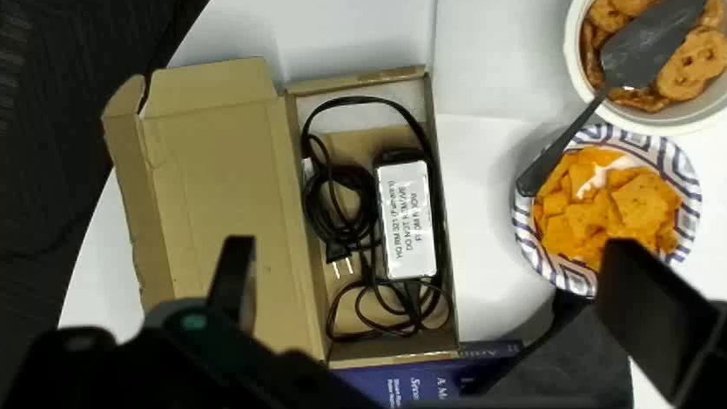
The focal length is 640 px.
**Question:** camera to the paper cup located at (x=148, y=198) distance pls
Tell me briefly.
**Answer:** No paper cup in view, so I can't say.

**Question:** Locate a chip bowl with one point.
**Answer:** (x=684, y=170)

